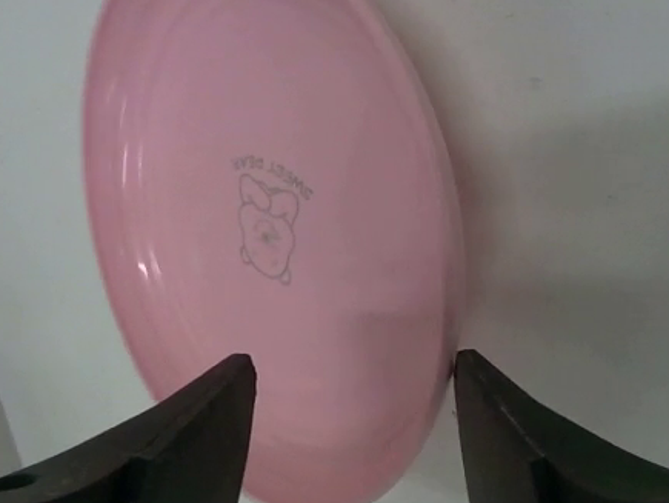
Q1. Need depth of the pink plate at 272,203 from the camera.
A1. 216 millimetres

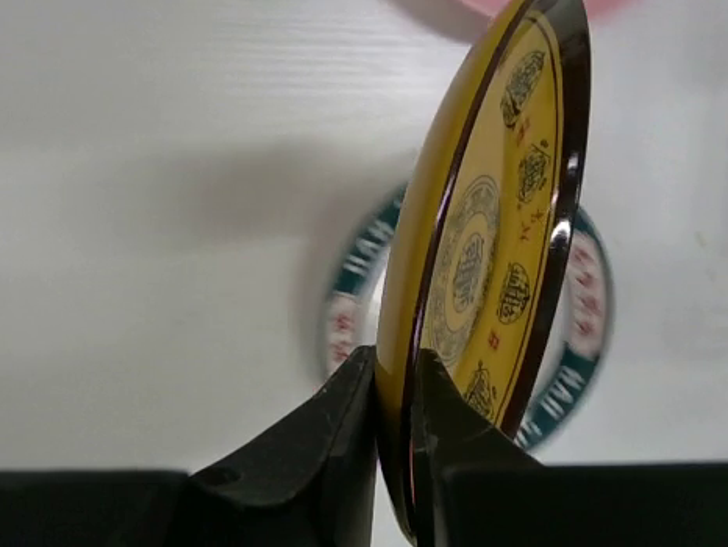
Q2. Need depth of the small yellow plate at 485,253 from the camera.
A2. 194 millimetres

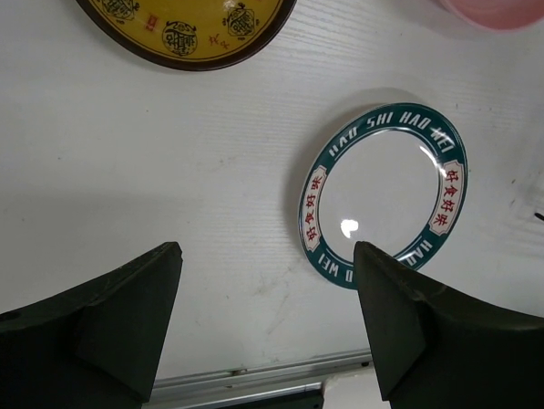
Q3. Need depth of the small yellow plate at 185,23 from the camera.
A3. 231 millimetres

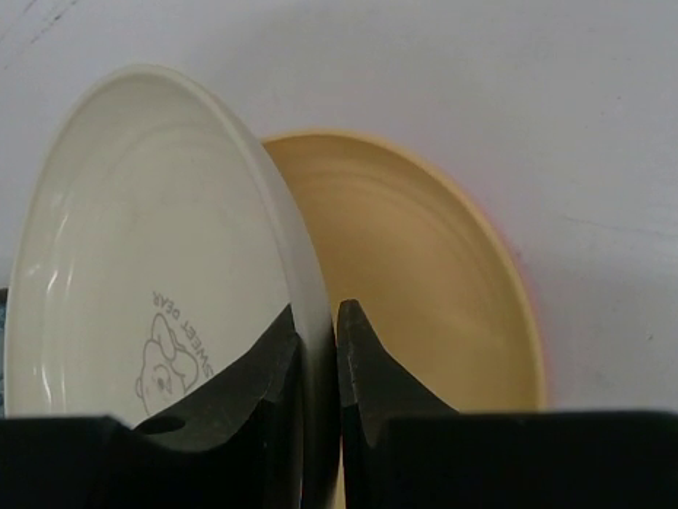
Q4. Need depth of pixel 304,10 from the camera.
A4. 280 millimetres

